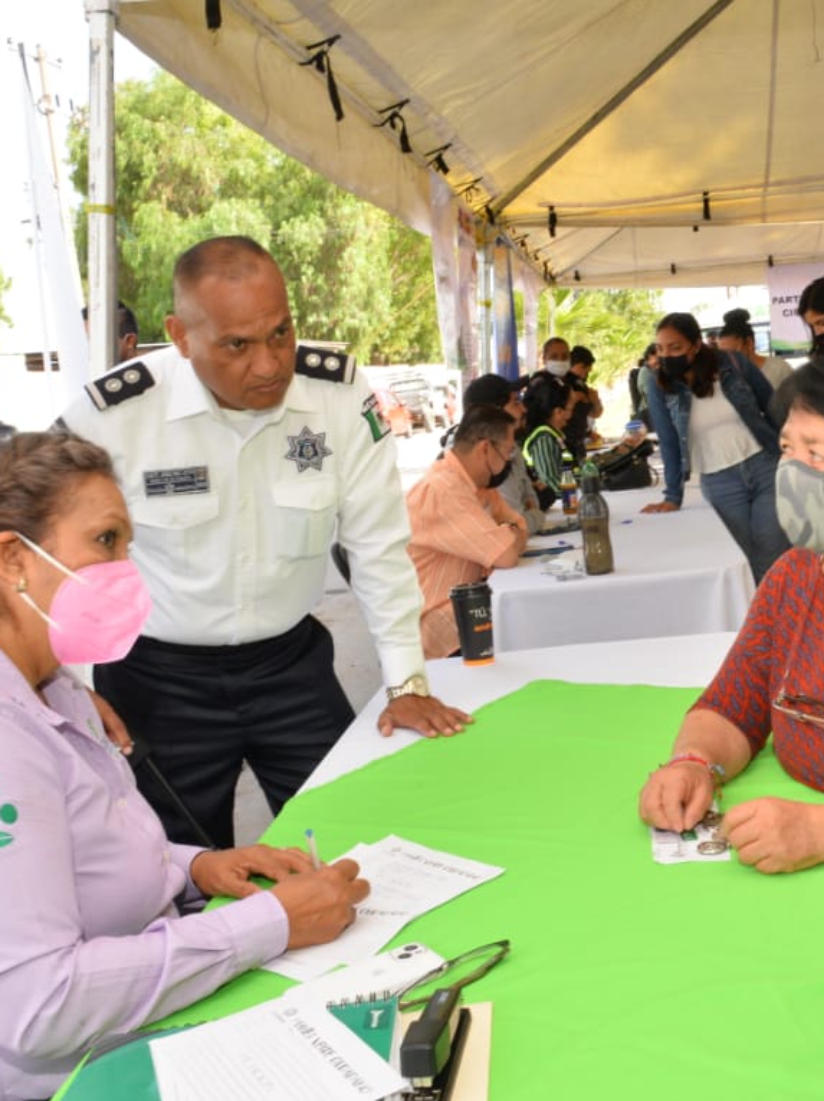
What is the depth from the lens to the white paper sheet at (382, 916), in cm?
149.0
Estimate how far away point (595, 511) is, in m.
3.809
